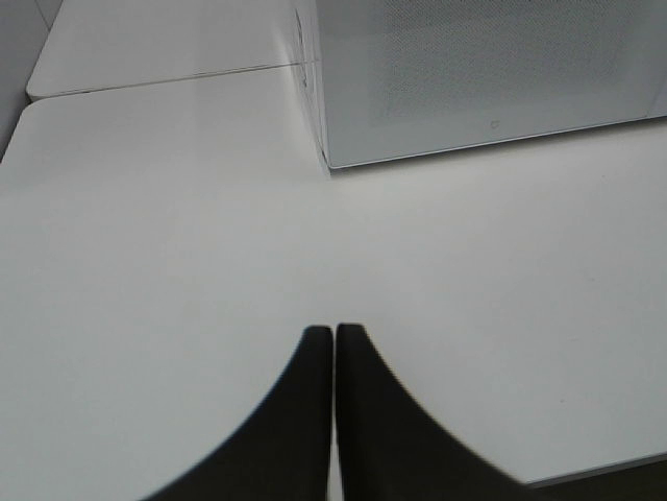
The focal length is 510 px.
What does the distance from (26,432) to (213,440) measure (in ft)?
0.460

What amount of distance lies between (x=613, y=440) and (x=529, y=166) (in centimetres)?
27.8

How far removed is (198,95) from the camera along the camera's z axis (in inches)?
26.63

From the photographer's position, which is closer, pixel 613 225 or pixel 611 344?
pixel 611 344

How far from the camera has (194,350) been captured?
0.416m

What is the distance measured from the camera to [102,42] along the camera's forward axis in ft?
2.610

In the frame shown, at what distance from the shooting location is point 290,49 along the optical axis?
0.739 m

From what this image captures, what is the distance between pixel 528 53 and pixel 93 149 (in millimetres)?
486

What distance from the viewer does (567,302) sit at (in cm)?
42.1

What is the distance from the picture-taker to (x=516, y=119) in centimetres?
52.8

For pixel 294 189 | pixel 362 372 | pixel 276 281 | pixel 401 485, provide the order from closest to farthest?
pixel 401 485 → pixel 362 372 → pixel 276 281 → pixel 294 189

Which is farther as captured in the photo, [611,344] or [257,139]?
[257,139]

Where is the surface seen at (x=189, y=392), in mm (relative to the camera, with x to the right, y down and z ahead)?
(-108, 125, 391)

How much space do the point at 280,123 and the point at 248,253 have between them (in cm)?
20.3

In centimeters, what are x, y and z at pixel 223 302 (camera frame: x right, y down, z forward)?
(-9.4, 6.5, 44.7)

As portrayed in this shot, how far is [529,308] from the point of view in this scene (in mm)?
419

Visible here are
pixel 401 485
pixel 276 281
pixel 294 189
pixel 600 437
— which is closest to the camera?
pixel 401 485

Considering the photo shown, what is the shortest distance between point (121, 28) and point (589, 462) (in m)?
0.841

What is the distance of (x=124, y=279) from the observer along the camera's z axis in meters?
0.472

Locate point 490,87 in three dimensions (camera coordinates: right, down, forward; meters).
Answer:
(0.152, -0.134, 0.495)

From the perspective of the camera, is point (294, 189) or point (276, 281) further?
point (294, 189)

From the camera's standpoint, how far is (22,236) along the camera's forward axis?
1.707 feet

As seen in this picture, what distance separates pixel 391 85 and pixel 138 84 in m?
0.399
